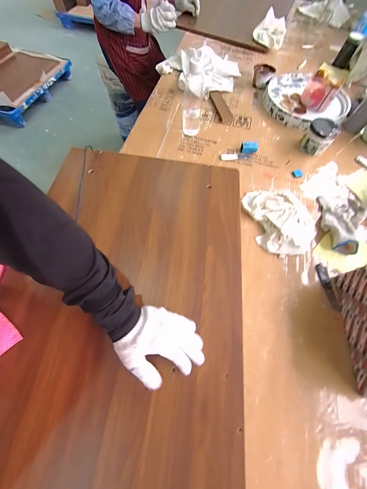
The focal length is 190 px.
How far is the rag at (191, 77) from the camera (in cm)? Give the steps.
Edges: (169, 57), (233, 90)
Real size across the line of sight ≈ 28.2 cm
Apparent size = √((233 - 169)² + (90 - 57)²) = 72 px
Distance = focal length × real size / apparent size = 190 × 28.2 / 72 = 74.4 cm
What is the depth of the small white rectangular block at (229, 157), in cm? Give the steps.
Edges: (220, 158), (239, 156)
Real size across the line of sight ≈ 6.1 cm
Apparent size = √((239 - 220)² + (158 - 156)²) = 19 px
Distance = focal length × real size / apparent size = 190 × 6.1 / 19 = 61.0 cm
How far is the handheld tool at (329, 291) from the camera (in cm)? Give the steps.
Edges: (318, 264), (338, 312)
Real size across the line of sight ≈ 12.2 cm
Apparent size = √((338 - 318)² + (312 - 264)²) = 52 px
Distance = focal length × real size / apparent size = 190 × 12.2 / 52 = 44.6 cm
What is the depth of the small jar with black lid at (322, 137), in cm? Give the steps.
Edges: (332, 120), (306, 153)
Real size across the line of sight ≈ 12.8 cm
Apparent size = √((332 - 306)² + (153 - 120)²) = 42 px
Distance = focal length × real size / apparent size = 190 × 12.8 / 42 = 57.9 cm
